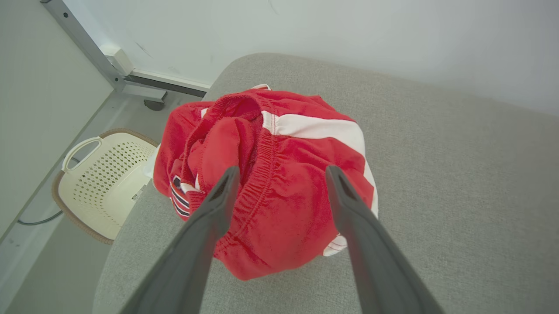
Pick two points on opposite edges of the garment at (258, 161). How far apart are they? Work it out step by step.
Real size ~ 17.9 cm
Endpoints: (241, 92), (286, 269)
Size in the image = sqrt((286 - 241)**2 + (269 - 92)**2) = 183 px
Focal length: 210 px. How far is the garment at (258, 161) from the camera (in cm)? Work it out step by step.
Depth = focal length * real size / size in the image = 210 * 17.9 / 183 = 20.5 cm
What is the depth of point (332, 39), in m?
0.485
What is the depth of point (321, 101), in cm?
26.9
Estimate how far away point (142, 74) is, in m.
0.793
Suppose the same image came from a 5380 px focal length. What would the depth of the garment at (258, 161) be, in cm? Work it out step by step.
Depth = focal length * real size / size in the image = 5380 * 17.9 / 183 = 526.2 cm
